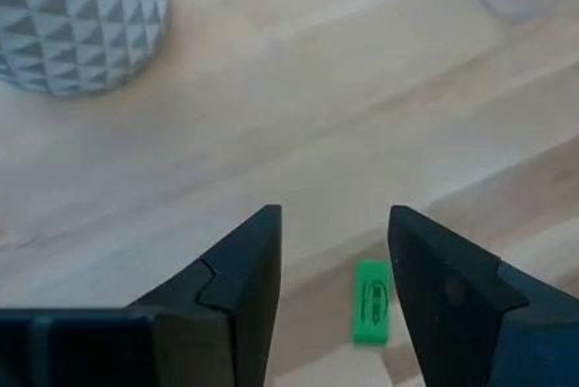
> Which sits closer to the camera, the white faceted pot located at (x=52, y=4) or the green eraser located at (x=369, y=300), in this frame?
white faceted pot
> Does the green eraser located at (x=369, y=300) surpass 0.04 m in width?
no
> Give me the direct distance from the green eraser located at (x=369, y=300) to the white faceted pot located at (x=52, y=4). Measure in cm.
22.1
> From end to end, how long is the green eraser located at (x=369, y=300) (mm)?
49
